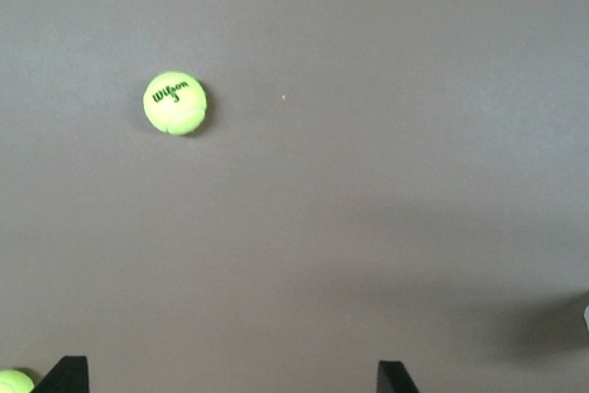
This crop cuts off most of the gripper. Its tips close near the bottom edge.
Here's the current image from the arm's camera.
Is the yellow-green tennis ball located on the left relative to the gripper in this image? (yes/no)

yes

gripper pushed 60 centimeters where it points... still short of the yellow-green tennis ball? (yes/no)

no

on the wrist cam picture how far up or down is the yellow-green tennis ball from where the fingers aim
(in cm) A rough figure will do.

up by 14

